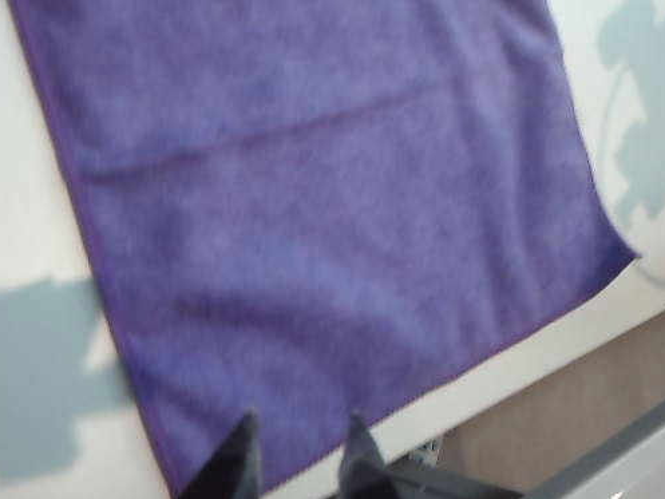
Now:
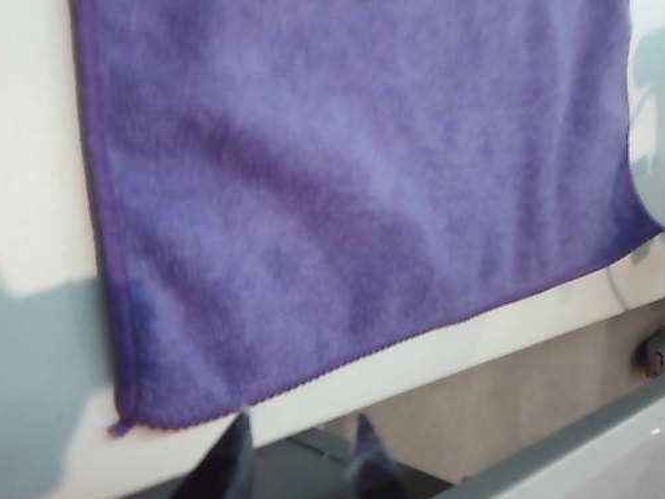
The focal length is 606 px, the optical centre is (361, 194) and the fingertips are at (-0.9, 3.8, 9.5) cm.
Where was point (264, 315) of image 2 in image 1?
[270, 419]
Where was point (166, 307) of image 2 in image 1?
[192, 433]
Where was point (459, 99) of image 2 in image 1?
[406, 205]
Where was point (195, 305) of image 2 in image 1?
[213, 426]
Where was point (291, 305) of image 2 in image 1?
[292, 407]
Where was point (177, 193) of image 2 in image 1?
[184, 353]
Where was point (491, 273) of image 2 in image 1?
[471, 334]
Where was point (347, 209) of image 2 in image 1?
[321, 324]
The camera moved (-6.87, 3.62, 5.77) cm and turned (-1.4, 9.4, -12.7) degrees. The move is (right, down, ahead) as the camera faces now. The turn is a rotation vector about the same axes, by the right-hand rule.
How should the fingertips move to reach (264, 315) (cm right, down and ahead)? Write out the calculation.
Same point in image 1: (270, 419)
Lens distortion: small
With the camera's turn undone = (270, 419) rotated by (1.4, -9.4, 12.7) degrees = (118, 375)
Shift in x = 118 - 264 = -146 px
Pixels from centre = 118 - 361 = -243 px
Depth = (focal length * move right - pixels from centre * move ahead) / shift = (606 * (-6.87) - (-243) * 5.77) / (-146) = (-4163.22 - (-1402.11)) / (-146) = -2761.11 / (-146) = 18.9 cm
Right of the camera = (x - centre x) * depth / focal length = (264 - 361) * 18.9 / 606 = -3.0 cm
Down from the camera = (y - centre y) * depth / focal length = (315 - 194) * 18.9 / 606 = 3.8 cm
From the fingertips = (right, down, depth) - fingertips = (-3.0, 3.8, 18.9) - (-0.9, 3.8, 9.5) = (-2.1, 0.0, 9.4) cm
Between the fingers? no
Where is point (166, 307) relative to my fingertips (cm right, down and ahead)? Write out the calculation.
Same point in image 1: (192, 433)
Lens distortion: small
With the camera's turn undone = (192, 433) rotated by (1.4, -9.4, 12.7) degrees = (30, 375)
Shift in x = 30 - 166 = -136 px
Pixels from centre = 30 - 361 = -331 px
Depth = (focal length * move right - pixels from centre * move ahead) / shift = (606 * (-6.87) - (-331) * 5.77) / (-136) = (-4163.22 - (-1909.87)) / (-136) = -2253.35 / (-136) = 16.6 cm
Right of the camera = (x - centre x) * depth / focal length = (166 - 361) * 16.6 / 606 = -5.3 cm
Down from the camera = (y - centre y) * depth / focal length = (307 - 194) * 16.6 / 606 = 3.1 cm
From the fingertips = (right, down, depth) - fingertips = (-5.3, 3.1, 16.6) - (-0.9, 3.8, 9.5) = (-4.4, -0.7, 7.1) cm
Between the fingers? no
